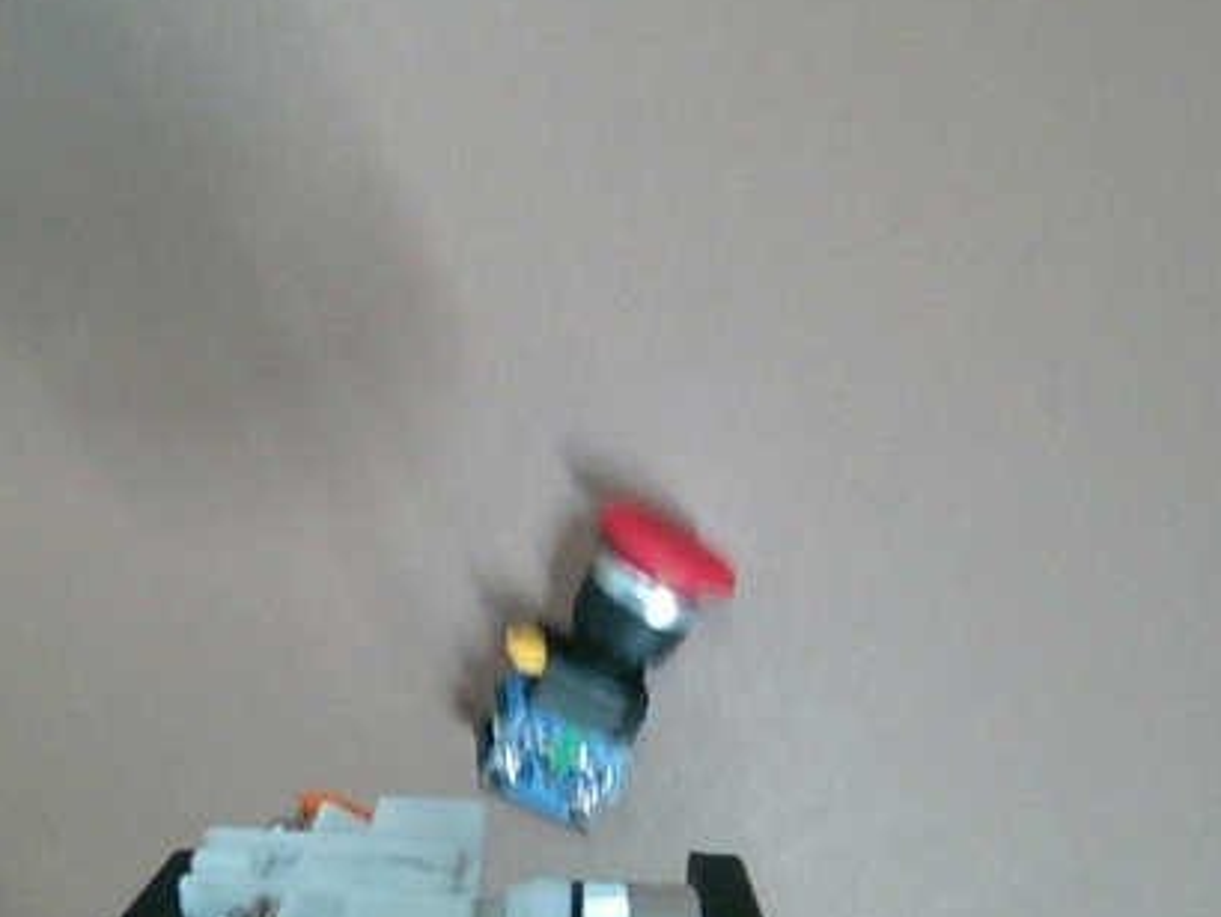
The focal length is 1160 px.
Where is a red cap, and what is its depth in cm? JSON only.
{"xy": [641, 534], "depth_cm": 27.8}
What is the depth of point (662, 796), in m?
0.324
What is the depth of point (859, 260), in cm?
29.4
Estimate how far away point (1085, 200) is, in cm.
29.6
